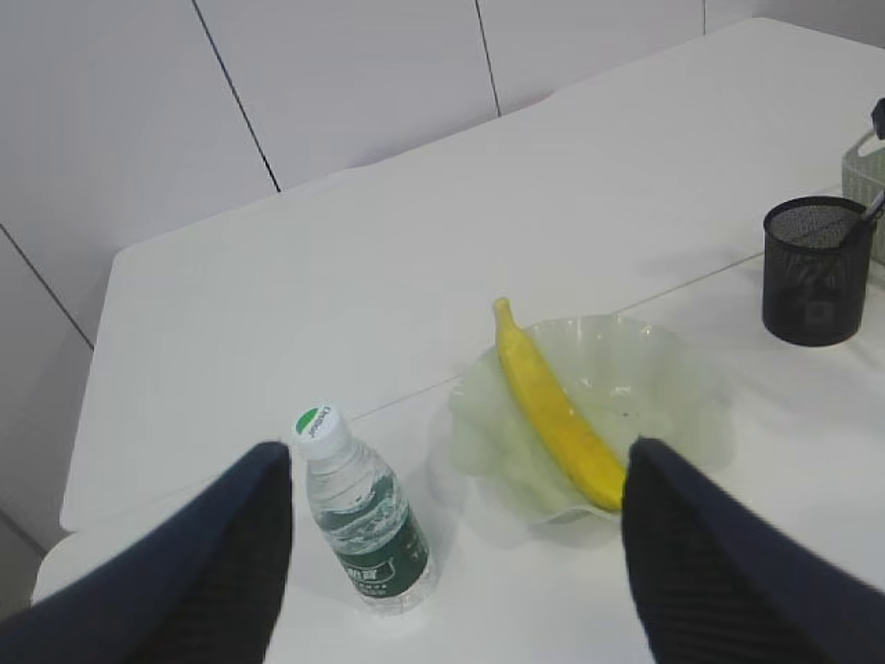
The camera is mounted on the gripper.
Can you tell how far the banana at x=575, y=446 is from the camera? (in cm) about 52.2 cm
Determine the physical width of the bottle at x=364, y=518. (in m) about 0.055 m
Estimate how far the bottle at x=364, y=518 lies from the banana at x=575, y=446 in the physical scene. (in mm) about 180 mm
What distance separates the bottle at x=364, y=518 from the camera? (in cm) about 42.8 cm
